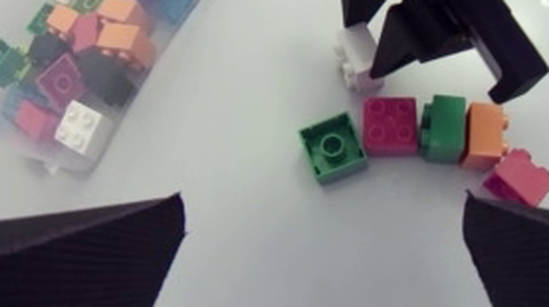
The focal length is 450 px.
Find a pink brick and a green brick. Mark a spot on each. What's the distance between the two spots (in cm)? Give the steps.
Pink brick: at (391, 133), depth ≈ 25.6 cm
Green brick: at (329, 137), depth ≈ 25.9 cm
Gap in the image plane ≈ 3.5 cm
Depth gap = 25.9 - 25.6 = 0.3 cm
Straight-line distance = √(gap in the image plane² + depth gap²) = √(3.5² + 0.3²) = 3.5 cm
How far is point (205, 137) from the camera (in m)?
0.29
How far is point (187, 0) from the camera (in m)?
0.32
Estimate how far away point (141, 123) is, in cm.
30.1
